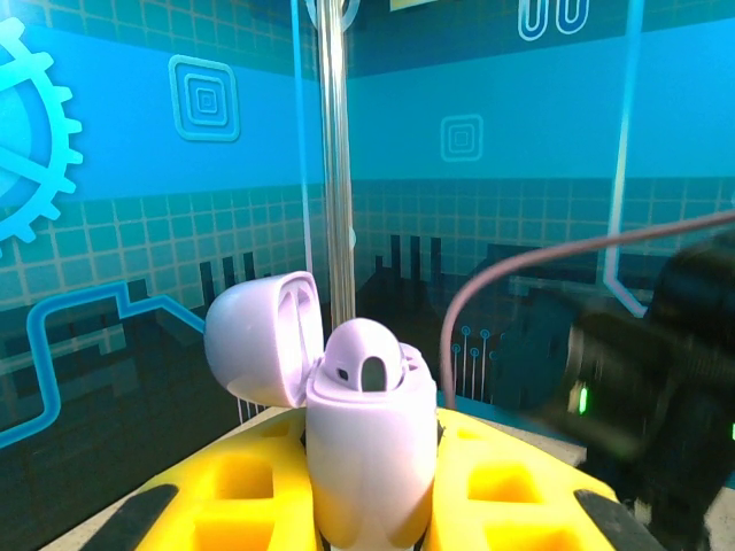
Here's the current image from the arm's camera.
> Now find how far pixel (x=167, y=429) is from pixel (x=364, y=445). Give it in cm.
69.7 cm
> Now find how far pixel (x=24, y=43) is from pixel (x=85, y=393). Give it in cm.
40.9 cm
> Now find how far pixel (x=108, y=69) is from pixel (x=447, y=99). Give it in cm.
50.5 cm
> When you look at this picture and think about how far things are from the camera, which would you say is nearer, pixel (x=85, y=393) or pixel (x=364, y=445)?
Pixel (x=364, y=445)
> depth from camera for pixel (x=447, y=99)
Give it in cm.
75.9 cm
